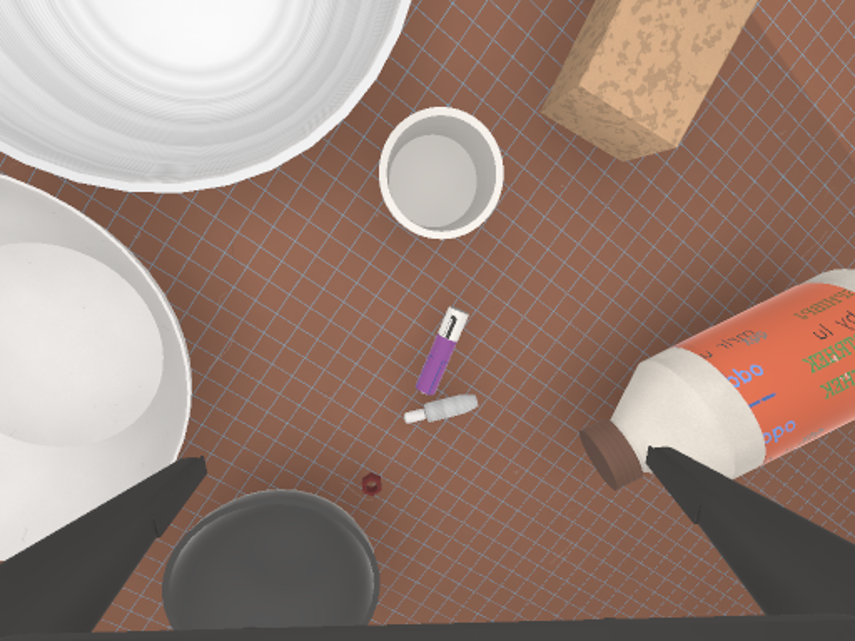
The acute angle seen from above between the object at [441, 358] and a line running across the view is 67 deg.
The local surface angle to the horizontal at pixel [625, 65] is 0 deg.
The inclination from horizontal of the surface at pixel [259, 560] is 0 deg.
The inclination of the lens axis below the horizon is 76 deg.
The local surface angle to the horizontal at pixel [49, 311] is 0 deg.
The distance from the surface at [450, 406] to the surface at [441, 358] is 0.026 metres.
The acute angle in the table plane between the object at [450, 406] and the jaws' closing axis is 11 deg.
